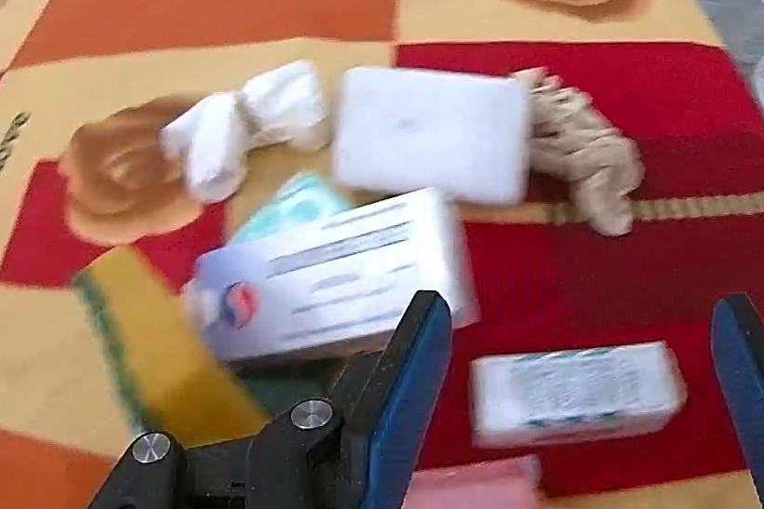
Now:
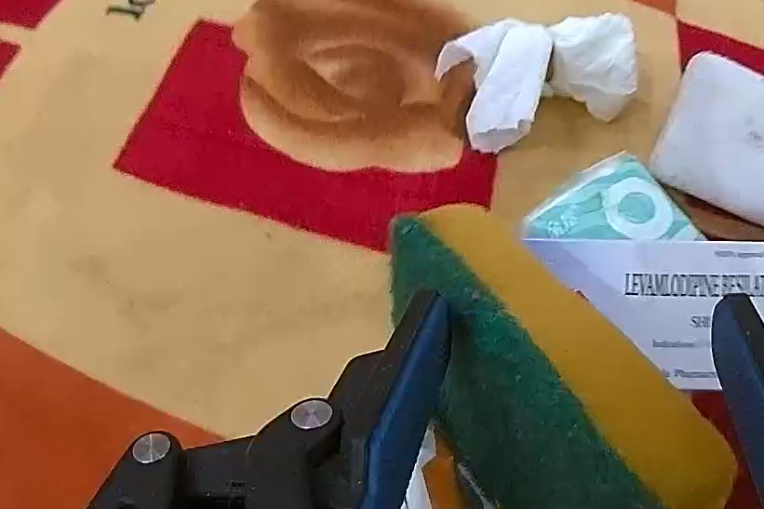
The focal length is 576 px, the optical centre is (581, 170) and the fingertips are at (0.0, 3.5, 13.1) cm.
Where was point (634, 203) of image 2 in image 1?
[302, 209]
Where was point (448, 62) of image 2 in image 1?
[170, 142]
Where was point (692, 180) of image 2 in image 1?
[358, 177]
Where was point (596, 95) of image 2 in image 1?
[292, 132]
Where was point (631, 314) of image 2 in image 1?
[270, 290]
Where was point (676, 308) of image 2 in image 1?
[302, 278]
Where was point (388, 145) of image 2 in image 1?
[158, 215]
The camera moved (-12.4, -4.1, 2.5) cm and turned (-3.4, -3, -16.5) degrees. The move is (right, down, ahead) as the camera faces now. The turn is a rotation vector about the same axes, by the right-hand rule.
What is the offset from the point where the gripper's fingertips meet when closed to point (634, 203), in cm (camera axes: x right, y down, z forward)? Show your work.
Same point in image 1: (302, 209)
Lens distortion: too large to triangulate
Estimated depth: about 20.7 cm
Right of the camera = (x - centre x) * depth / focal length = (634 - 581) * 20.7 / 576 = 1.9 cm
Down from the camera = (y - centre y) * depth / focal length = (203 - 170) * 20.7 / 576 = 1.2 cm
From the fingertips = (right, down, depth) - fingertips = (1.9, 1.2, 20.7) - (0.0, 3.5, 13.1) = (1.9, -2.3, 7.6) cm
Between the fingers? no
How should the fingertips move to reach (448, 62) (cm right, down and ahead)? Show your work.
Same point in image 1: (170, 142)
Lens distortion: too large to triangulate
Estimated depth: about 21.0 cm
Right of the camera: about -5.0 cm
Down from the camera: about -4.0 cm
From the fingertips = (right, down, depth) - fingertips = (-5.0, -4.0, 21.0) - (0.0, 3.5, 13.1) = (-5.0, -7.5, 7.9) cm
Between the fingers? no
